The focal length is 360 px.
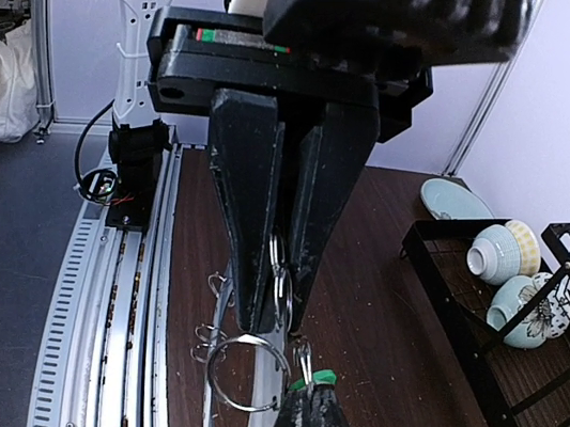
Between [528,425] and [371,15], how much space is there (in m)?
0.58

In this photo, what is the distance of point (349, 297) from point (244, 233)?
0.44m

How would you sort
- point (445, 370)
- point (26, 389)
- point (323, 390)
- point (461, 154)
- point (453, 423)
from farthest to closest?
point (461, 154)
point (445, 370)
point (453, 423)
point (26, 389)
point (323, 390)

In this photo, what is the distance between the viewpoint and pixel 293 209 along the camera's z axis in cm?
11.4

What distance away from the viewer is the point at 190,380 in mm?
379

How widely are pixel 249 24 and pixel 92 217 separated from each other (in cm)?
51.2

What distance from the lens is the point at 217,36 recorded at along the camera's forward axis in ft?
0.33

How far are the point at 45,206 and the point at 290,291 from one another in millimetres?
559

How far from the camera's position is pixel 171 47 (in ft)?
0.32

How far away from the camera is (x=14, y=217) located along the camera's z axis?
47.0 centimetres

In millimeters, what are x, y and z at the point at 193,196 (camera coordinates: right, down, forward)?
(-158, -28, 610)

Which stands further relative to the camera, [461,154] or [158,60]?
[461,154]

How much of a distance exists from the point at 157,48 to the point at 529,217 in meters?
0.81

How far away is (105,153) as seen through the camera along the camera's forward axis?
63.5 cm

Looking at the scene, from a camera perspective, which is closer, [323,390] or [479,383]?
[323,390]

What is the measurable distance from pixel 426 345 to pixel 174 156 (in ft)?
1.83

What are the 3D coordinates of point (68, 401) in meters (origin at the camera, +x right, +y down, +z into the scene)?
(-0.241, 0.207, 0.315)

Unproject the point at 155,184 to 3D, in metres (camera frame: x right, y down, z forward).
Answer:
(-0.223, -0.050, 0.597)

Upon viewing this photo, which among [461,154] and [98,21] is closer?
[98,21]

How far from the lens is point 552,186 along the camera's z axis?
0.61 m

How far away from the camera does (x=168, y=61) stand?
96mm

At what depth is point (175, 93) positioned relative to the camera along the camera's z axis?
10.7 centimetres

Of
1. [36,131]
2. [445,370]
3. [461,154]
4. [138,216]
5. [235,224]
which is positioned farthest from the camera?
[461,154]
